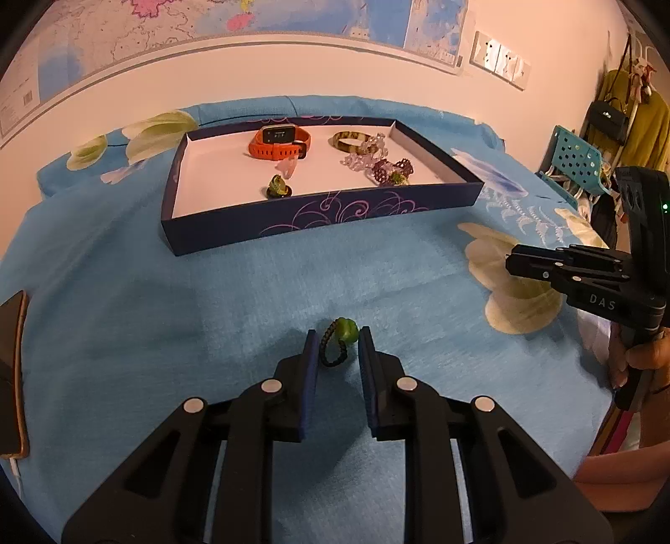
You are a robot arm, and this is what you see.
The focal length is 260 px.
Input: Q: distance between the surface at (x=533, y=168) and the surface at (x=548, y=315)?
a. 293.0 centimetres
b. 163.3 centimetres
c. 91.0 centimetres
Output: c
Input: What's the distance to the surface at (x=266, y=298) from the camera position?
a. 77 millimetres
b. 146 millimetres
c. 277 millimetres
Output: b
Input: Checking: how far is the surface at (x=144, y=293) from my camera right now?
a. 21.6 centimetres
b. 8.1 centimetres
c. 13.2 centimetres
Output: c
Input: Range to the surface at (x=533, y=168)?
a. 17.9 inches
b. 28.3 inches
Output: b
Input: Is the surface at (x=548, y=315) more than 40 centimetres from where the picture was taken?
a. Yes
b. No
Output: b
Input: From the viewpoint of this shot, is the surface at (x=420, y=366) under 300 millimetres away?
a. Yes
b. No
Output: a
